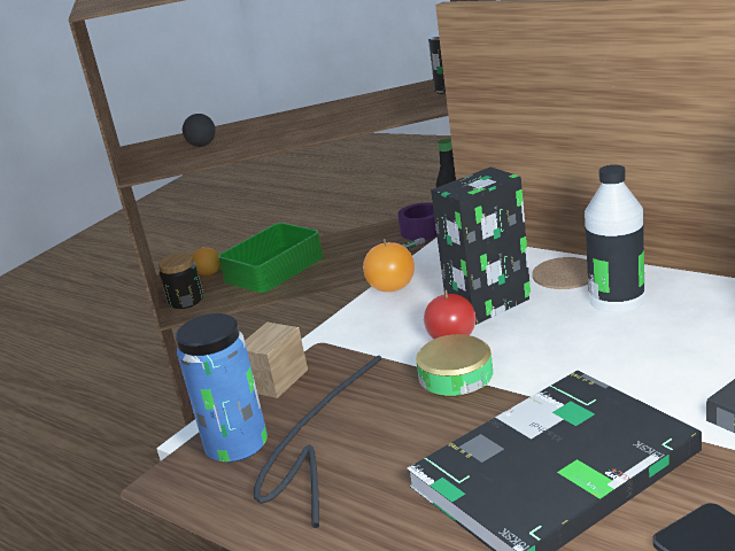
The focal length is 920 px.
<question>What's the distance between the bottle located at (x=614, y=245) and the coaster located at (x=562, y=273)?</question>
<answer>6.0 in</answer>
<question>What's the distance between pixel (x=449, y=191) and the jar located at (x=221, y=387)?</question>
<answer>14.8 in</answer>
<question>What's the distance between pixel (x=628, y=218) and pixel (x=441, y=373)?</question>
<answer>11.5 in</answer>
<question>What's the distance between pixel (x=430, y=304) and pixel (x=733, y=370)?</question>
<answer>13.6 in</answer>
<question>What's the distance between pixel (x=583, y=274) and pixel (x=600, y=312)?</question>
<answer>3.9 in</answer>
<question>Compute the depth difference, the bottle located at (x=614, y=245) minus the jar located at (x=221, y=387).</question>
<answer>6.4 in</answer>
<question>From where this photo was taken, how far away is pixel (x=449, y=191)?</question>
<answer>43.9 in</answer>
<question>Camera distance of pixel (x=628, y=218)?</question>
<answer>42.5 in</answer>
